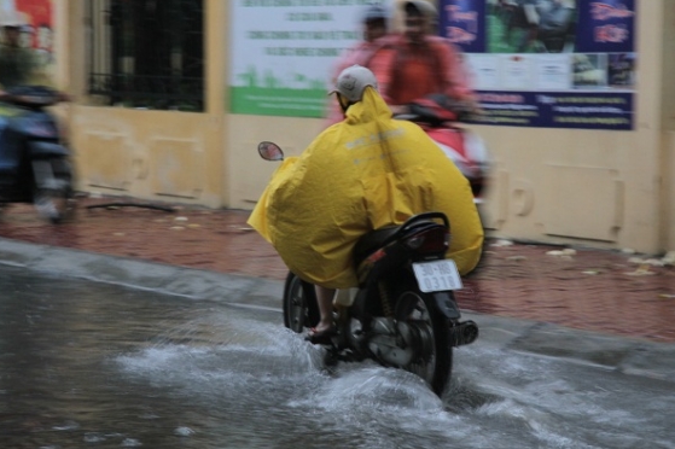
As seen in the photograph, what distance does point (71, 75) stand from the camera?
16170 millimetres

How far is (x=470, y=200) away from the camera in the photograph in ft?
22.3

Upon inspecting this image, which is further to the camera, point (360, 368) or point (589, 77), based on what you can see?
point (589, 77)

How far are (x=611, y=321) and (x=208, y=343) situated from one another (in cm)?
245

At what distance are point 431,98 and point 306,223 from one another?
2.51 m

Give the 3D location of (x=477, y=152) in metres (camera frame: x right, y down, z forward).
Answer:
(0.90, -0.46, 8.80)

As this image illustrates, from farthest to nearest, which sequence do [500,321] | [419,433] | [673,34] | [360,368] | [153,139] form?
[153,139]
[673,34]
[500,321]
[360,368]
[419,433]

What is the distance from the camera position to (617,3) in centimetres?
1098

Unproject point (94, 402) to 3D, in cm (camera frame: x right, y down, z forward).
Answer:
(-110, 81, 619)

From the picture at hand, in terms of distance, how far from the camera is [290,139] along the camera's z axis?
44.4 feet

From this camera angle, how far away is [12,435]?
558cm

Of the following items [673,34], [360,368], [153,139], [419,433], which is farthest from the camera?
[153,139]

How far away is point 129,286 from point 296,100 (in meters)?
4.18

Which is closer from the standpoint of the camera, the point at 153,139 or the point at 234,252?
the point at 234,252

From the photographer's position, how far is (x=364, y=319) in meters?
6.66

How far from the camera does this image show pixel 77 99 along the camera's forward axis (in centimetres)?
1615

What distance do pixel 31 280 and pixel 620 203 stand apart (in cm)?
463

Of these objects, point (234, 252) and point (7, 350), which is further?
point (234, 252)

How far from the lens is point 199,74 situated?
48.6ft

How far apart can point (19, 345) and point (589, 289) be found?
3989 mm

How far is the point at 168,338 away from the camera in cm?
784

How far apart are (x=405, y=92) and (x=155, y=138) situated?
248 inches

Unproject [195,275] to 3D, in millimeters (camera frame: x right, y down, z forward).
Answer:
(-1044, 376, 10033)
